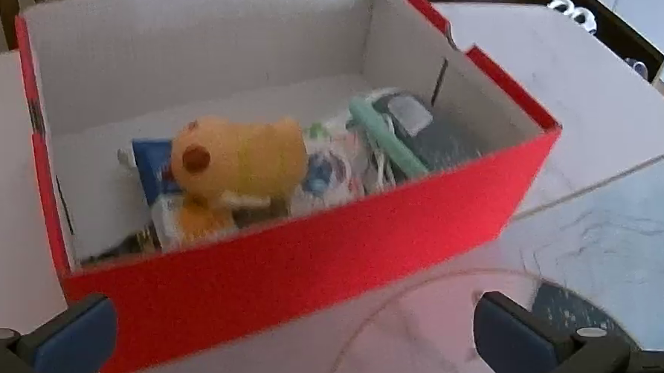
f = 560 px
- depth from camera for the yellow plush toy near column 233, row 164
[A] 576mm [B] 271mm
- B
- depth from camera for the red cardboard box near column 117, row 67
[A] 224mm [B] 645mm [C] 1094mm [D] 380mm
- D
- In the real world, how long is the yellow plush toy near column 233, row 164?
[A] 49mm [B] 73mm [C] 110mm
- B
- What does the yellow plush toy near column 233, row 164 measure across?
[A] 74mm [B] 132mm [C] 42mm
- C
